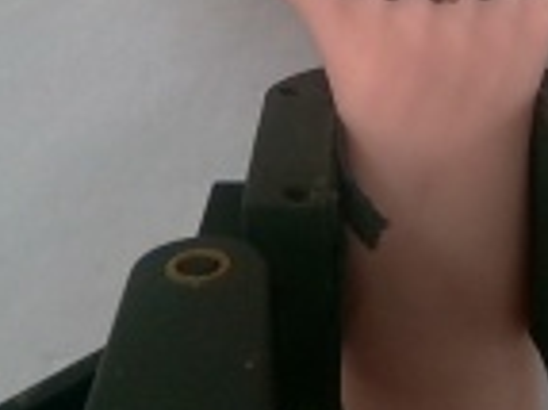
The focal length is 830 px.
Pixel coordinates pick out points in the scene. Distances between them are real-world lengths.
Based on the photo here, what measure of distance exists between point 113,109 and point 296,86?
2.9 centimetres

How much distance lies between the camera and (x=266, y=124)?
90 millimetres

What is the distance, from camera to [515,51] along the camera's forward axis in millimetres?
87

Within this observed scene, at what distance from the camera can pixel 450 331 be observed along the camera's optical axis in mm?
93

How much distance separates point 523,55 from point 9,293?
84 millimetres

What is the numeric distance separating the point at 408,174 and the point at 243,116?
1.44 inches

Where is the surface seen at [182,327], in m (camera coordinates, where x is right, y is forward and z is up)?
(-0.007, 0.068, -0.010)

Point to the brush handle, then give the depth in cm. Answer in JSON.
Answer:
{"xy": [431, 243], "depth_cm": 9.1}

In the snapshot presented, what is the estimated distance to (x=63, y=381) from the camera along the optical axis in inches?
2.93

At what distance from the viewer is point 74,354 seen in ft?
0.42

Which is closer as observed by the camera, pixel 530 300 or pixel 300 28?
pixel 530 300

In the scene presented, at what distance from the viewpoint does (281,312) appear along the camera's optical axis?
0.260ft

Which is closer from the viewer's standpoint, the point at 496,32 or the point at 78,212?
the point at 496,32

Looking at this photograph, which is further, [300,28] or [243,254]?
[300,28]

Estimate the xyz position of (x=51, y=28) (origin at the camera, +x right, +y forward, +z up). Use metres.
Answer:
(-0.032, 0.121, 0.026)

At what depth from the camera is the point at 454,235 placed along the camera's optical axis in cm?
9.1

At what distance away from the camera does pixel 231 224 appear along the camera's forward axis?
3.52 inches

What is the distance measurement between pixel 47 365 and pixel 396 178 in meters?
0.07
